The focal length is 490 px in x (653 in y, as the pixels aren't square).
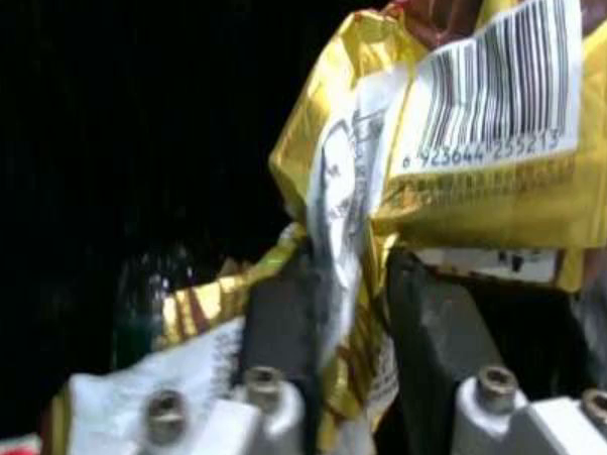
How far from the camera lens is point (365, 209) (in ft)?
0.39

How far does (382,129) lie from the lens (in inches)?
4.74

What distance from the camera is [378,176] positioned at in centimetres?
11.9

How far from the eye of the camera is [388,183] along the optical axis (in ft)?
0.39

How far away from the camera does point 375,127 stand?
0.12 m

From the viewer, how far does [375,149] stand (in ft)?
0.39

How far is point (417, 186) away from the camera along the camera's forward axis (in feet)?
0.38

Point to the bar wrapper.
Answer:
(478, 118)
